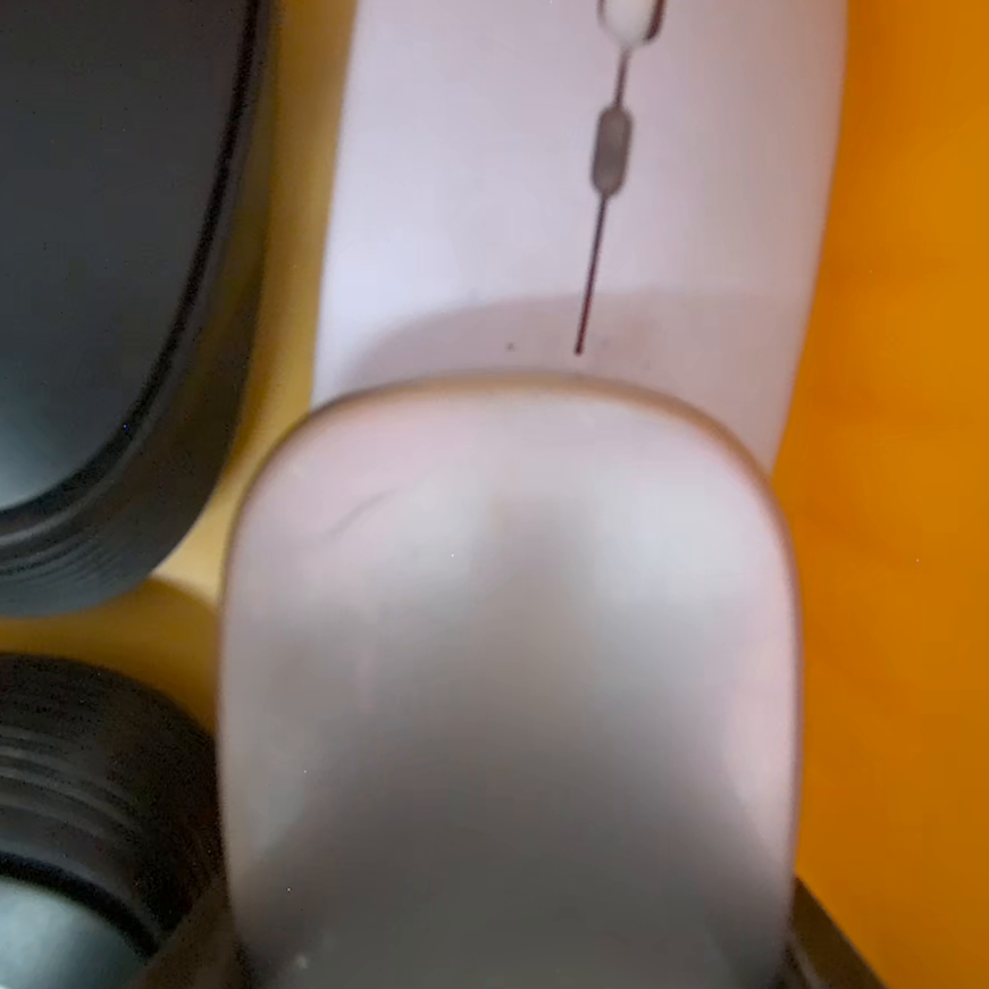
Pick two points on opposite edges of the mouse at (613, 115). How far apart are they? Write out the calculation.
Actual size ≈ 5.4 cm
Edge pixels: (348, 79), (836, 146)
Size in pixels = sqrt((836 - 348)^2 + (146 - 79)^2) = 493 px
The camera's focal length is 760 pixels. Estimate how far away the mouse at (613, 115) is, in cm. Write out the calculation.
Depth = focal length * actual size / size in pixels = 760 * 5.4 / 493 = 8.3 cm
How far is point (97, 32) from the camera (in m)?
0.077
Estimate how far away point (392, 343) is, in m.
0.081
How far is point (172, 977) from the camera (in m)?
0.075
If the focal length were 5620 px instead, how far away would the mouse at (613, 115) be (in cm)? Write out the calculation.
Depth = focal length * actual size / size in pixels = 5620 * 5.4 / 493 = 61.6 cm
